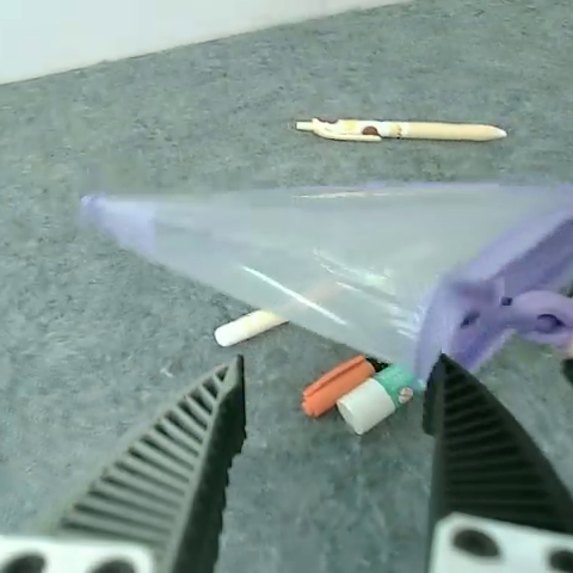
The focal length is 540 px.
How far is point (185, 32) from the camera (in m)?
0.444
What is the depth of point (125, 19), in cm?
42.1
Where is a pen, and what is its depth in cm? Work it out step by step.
Location: (343, 130)
Endpoints: (296, 128), (505, 135)
Size in pixels = sqrt((505 - 296)^2 + (135 - 128)^2) = 209 px
Actual size: about 14.5 cm
Depth = focal length * actual size / size in pixels = 540 * 14.5 / 209 = 37.5 cm
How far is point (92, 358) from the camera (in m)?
0.296
